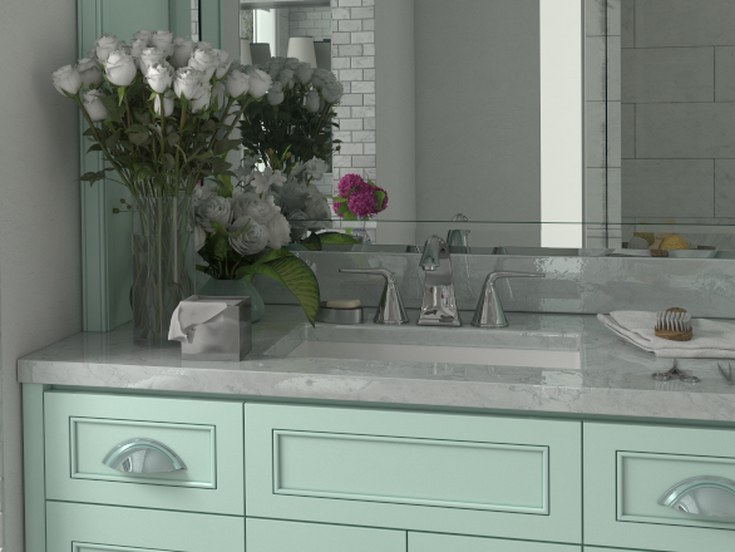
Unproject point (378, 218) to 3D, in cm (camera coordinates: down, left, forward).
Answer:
(-14, -3, 270)

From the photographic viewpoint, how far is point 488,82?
8.56 ft

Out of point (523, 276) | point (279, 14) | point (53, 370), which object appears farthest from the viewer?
point (279, 14)

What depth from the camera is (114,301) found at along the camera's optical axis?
245 centimetres

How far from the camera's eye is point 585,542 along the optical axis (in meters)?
1.98

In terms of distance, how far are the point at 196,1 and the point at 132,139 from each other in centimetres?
70

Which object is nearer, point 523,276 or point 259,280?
point 523,276

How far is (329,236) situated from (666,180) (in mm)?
792

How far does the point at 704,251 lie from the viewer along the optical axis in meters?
2.57

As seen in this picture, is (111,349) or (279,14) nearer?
(111,349)

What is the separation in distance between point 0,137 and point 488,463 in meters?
1.07

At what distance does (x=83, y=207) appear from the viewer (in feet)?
7.78

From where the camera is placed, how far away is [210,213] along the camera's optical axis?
240 centimetres

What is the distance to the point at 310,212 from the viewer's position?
2.73m

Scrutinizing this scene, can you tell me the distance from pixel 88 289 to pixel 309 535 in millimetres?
737

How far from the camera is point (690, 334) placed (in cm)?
220

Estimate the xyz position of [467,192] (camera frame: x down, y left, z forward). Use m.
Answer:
(-0.20, -0.24, 2.66)

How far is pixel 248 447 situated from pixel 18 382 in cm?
47

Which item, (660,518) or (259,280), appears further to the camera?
(259,280)

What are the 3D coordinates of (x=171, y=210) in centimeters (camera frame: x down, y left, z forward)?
(-13, 39, 221)

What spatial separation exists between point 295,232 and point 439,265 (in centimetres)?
52

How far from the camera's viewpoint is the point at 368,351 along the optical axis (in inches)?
98.8

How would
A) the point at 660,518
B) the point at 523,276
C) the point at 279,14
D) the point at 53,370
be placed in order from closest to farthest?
1. the point at 660,518
2. the point at 53,370
3. the point at 523,276
4. the point at 279,14
